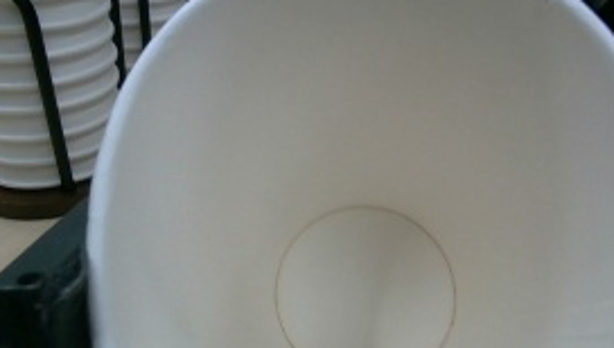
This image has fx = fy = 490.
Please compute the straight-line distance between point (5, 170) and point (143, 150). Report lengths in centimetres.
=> 22.9 centimetres
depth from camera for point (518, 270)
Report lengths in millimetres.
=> 90 millimetres
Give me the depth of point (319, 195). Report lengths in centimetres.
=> 12.2 centimetres
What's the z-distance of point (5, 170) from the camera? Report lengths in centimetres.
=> 26.2 centimetres
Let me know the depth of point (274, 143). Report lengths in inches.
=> 4.0 inches
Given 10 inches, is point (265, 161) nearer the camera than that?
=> Yes
